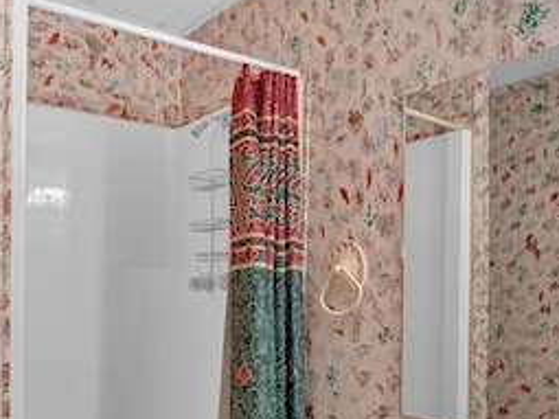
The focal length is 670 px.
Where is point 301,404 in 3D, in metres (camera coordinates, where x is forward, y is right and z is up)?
(1.98, 0.07, -0.60)

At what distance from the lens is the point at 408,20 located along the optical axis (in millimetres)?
1850

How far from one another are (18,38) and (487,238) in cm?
121

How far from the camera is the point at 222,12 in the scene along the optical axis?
8.98 ft

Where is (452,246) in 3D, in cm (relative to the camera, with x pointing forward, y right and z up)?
(163, 43, -10)

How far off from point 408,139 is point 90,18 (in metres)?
0.87

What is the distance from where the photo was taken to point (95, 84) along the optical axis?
9.67 feet

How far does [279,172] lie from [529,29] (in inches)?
33.1

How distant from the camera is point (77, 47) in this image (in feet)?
9.57

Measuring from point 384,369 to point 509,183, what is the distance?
611mm

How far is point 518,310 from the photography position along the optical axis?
1460 mm

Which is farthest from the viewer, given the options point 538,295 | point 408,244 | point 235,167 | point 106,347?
point 106,347

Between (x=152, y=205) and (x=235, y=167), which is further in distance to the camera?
(x=152, y=205)

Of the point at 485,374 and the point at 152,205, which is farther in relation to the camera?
the point at 152,205

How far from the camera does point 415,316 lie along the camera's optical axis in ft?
5.57

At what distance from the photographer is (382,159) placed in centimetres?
188

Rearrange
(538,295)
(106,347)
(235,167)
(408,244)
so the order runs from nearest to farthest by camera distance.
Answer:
1. (538,295)
2. (408,244)
3. (235,167)
4. (106,347)

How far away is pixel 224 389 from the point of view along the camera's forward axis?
199 cm

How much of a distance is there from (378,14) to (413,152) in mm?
439

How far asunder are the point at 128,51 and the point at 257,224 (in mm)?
1385

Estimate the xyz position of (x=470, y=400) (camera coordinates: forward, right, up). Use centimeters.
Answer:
(153, 46, -46)

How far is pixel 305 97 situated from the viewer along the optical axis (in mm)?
2207

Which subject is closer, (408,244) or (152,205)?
(408,244)
